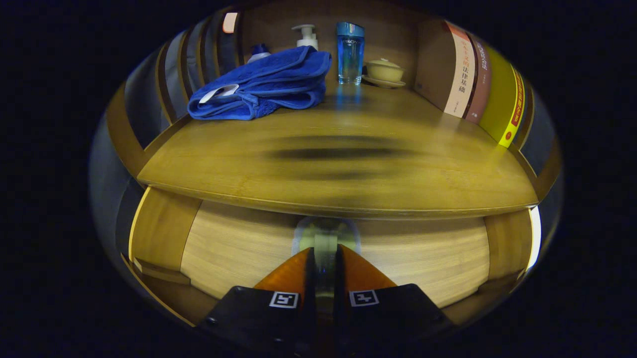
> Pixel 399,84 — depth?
Somewhere near 23.8 centimetres.
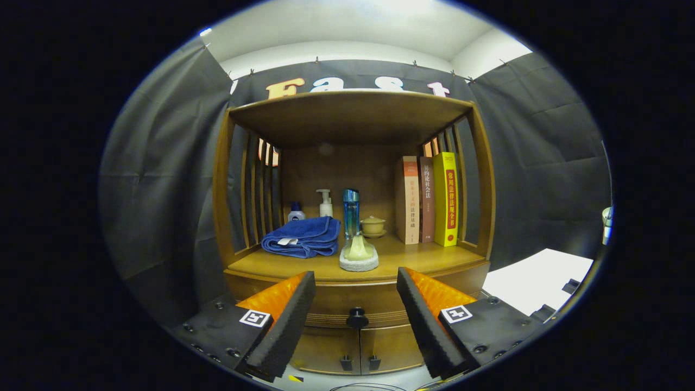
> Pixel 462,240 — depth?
Somewhere near 38.5 centimetres.
